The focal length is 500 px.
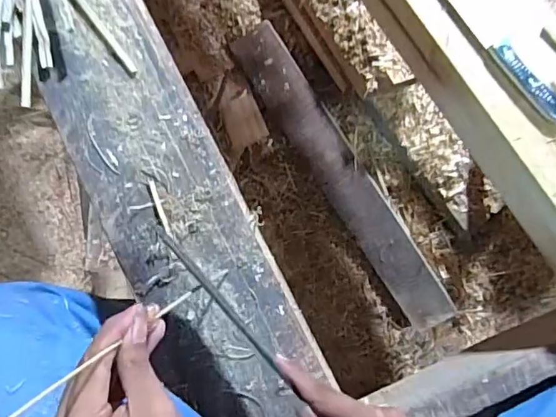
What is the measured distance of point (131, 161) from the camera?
0.50m

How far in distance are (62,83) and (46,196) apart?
1.983 feet

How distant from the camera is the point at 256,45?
880 mm

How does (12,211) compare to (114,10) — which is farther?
(12,211)

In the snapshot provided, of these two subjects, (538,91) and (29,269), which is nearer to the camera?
(538,91)

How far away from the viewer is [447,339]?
0.96 metres

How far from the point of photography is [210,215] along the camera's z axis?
1.618ft

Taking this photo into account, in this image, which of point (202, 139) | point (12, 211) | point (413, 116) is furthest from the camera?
point (12, 211)

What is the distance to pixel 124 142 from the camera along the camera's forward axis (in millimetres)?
507

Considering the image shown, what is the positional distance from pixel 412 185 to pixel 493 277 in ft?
0.80

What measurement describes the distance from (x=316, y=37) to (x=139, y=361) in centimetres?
66.2

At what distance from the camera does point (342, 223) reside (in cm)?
91.6

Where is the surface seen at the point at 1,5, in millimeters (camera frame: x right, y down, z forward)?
(-284, -209, 513)

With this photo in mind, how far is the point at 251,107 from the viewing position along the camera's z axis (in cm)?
91.5

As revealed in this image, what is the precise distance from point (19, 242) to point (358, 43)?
2.545 feet

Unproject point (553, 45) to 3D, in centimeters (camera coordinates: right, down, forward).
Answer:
(27.3, -16.1, 49.5)

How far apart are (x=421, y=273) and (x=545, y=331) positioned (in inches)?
11.86

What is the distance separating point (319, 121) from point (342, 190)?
0.421 ft

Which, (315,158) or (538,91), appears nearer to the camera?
(538,91)

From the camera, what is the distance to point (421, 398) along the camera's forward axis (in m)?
0.53

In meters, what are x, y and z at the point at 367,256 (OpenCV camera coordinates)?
(0.160, 0.086, 0.899)

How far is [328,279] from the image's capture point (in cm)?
91.8

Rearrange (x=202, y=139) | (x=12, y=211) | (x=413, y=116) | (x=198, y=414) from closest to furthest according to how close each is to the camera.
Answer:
(x=198, y=414)
(x=202, y=139)
(x=413, y=116)
(x=12, y=211)
